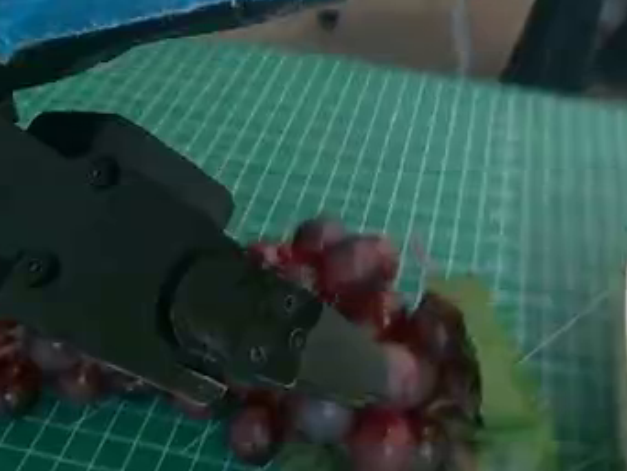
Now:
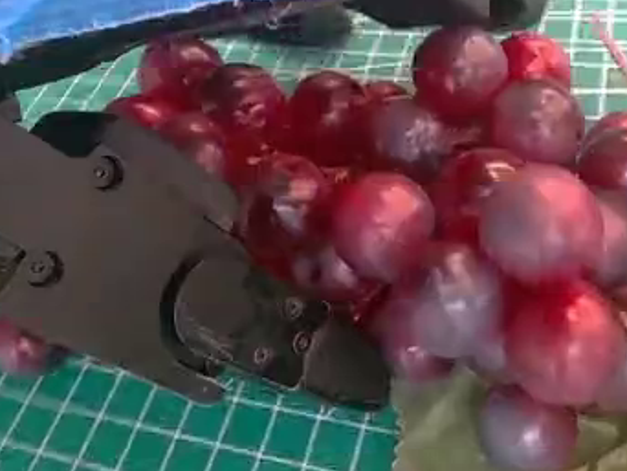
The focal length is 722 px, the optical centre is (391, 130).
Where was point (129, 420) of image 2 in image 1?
[112, 469]
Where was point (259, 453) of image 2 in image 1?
out of view
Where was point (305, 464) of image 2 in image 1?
out of view
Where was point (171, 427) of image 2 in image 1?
out of view
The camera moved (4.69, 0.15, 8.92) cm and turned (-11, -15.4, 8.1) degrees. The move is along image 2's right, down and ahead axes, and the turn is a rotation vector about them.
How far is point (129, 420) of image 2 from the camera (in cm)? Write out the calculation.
Same point in image 1: (112, 469)
Lens distortion: small
Corrected for the turn = (112, 469) rotated by (11, 15.4, -8.1) degrees = (364, 317)
Shift in x = 364 - 129 = 235 px
Pixels from centre = 364 - 391 = -27 px
Depth = (focal length × move right - pixels from centre × move ahead) / shift = (722 × 4.69 - (-27) × 8.92) / 235 = (3386.18 - (-240.84)) / 235 = 3627.02 / 235 = 15.4 cm
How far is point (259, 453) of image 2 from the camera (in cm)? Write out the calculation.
Same point in image 1: out of view, so can't triangulate
Depth ≈ 14.5 cm
